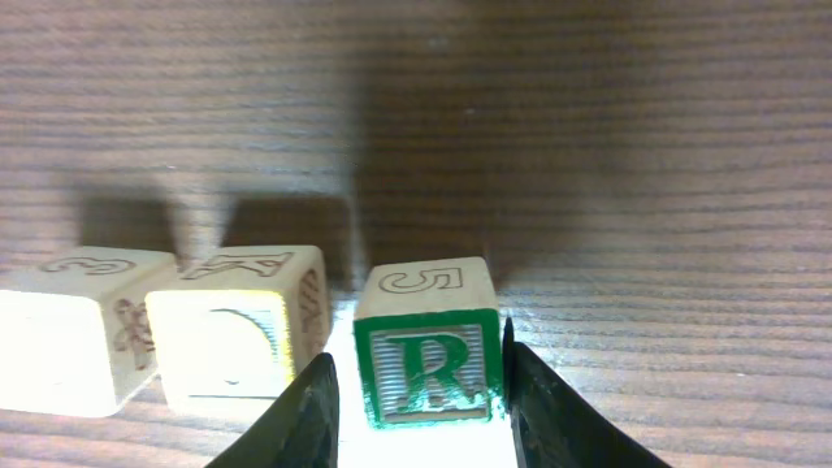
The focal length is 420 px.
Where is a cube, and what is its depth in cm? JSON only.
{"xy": [76, 339], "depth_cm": 8.7}
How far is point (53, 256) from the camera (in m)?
0.116
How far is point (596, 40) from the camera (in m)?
0.094
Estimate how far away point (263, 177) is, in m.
0.106
